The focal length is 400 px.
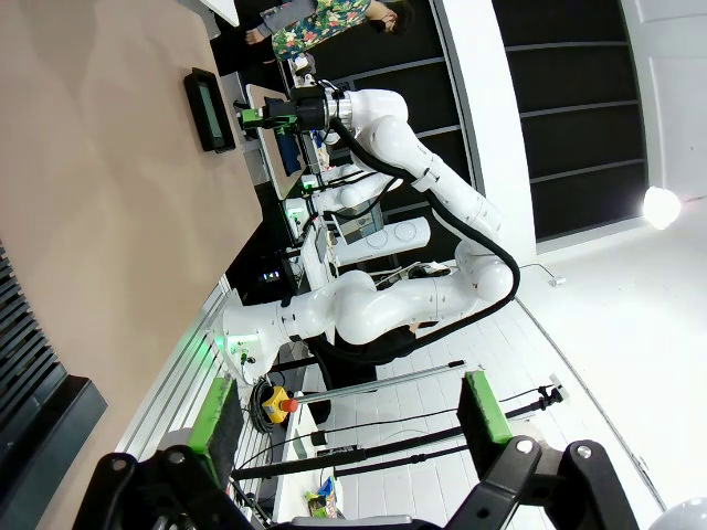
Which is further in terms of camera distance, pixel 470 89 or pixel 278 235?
pixel 470 89

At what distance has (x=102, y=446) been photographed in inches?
11.65

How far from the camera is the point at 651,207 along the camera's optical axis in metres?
2.479

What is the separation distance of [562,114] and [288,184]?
412.9 centimetres

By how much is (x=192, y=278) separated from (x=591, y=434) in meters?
2.841

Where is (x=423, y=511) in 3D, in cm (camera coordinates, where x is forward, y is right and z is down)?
(233.2, 47.9, 162.2)

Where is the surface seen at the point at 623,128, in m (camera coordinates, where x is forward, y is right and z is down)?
(4.466, 3.814, -2.006)

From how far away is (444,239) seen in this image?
5.126 metres

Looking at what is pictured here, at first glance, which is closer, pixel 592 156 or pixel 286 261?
pixel 286 261

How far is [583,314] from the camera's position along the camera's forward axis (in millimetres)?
3601

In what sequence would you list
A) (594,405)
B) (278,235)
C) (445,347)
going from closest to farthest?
1. (278,235)
2. (594,405)
3. (445,347)

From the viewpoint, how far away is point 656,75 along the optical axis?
3789 millimetres

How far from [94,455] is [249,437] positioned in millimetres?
706

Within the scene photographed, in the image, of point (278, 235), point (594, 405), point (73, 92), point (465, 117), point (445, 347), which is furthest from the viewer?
point (465, 117)

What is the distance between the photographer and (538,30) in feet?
13.101

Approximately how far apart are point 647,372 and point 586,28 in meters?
4.326

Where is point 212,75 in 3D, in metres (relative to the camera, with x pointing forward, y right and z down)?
(0.793, -0.316, -0.442)

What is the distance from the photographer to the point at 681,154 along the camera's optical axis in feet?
12.775

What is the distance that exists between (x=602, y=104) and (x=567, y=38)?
1018mm

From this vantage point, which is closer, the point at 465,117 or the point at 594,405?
the point at 594,405

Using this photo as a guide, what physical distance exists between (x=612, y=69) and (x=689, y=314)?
3.423 metres

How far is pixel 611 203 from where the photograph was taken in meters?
4.899

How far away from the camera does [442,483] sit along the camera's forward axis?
2514 millimetres
